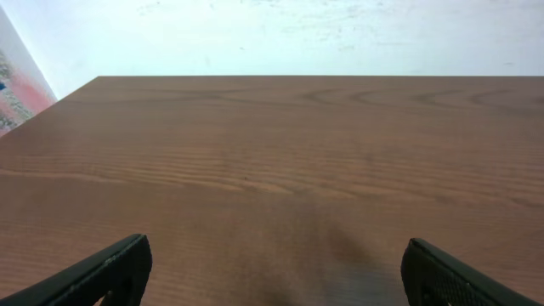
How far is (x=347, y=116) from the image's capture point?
45.5 centimetres

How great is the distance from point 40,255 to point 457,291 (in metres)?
0.363

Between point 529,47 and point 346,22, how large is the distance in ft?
1.172

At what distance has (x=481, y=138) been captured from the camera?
386 mm

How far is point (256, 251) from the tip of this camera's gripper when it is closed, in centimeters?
18.5

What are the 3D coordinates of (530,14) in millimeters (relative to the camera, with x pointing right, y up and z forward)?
(469, 256, 502)

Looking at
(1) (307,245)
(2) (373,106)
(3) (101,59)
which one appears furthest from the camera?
(3) (101,59)

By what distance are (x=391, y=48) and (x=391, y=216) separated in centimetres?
41.0

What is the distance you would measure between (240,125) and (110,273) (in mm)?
388

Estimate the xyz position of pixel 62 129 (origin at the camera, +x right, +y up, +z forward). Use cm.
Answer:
(-37.3, 4.2, 48.1)

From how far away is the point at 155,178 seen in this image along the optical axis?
1.190 feet

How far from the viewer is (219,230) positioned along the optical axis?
11.45 inches

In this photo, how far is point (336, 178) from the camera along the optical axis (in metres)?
0.342

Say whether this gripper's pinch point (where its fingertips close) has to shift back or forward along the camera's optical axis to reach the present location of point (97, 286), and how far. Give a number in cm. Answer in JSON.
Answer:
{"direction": "back", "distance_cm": 2.7}

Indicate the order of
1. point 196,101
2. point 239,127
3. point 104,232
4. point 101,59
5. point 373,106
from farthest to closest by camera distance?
1. point 101,59
2. point 196,101
3. point 373,106
4. point 239,127
5. point 104,232

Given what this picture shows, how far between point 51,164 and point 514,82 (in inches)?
31.81

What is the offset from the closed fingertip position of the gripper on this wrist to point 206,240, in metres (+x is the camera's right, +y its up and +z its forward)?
(-0.068, -0.055, 0.187)

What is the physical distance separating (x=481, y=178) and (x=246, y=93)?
0.401 metres

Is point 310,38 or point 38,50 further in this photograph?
point 38,50

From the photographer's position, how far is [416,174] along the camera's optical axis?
0.339 m

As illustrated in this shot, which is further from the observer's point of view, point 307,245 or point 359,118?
point 359,118

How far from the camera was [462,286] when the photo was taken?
0.066 meters

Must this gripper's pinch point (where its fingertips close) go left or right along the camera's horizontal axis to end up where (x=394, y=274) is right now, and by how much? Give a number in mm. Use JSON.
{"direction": "right", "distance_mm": 107}

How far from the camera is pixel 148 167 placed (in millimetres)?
383

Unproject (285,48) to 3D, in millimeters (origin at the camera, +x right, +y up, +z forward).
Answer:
(23, 225, 592)

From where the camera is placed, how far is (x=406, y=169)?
347 millimetres
